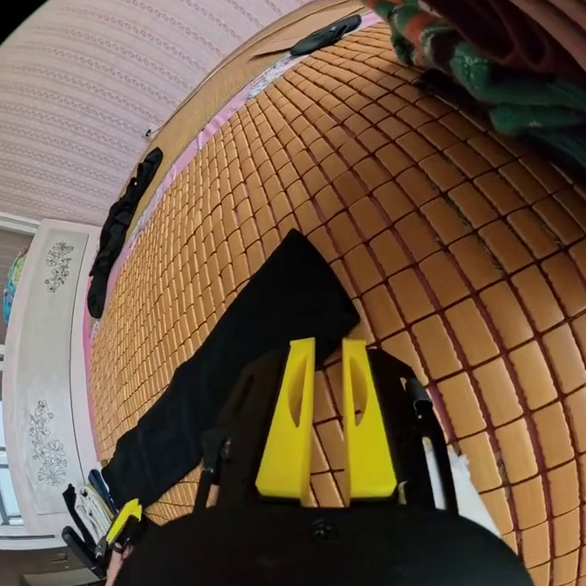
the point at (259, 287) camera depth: 22.9 cm.
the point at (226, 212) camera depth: 32.2 cm.
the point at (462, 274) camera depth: 12.9 cm.
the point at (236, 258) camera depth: 27.9 cm.
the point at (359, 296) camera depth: 17.2 cm.
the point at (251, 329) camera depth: 22.3 cm.
